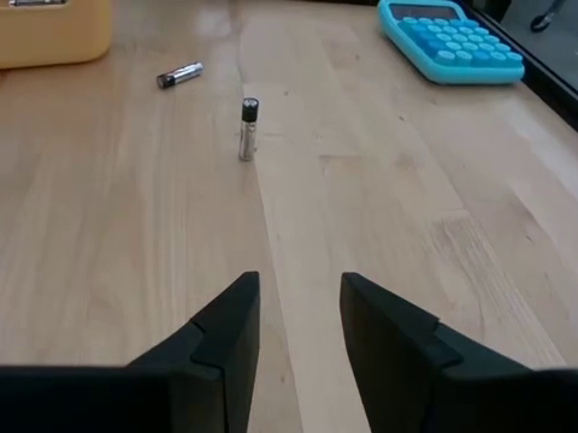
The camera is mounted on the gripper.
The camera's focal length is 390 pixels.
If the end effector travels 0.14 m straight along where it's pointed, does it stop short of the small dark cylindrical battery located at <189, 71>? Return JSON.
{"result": true}
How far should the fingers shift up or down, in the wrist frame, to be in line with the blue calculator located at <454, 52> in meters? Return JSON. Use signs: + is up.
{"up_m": 0.074}
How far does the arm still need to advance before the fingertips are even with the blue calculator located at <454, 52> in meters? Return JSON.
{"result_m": 0.310}
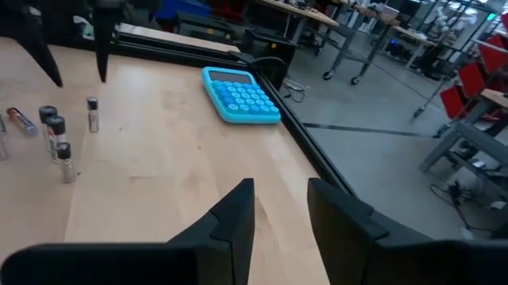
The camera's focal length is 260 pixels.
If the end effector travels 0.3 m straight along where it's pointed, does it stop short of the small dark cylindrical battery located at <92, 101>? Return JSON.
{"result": false}
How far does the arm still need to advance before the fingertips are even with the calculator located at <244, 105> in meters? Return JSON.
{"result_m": 0.314}
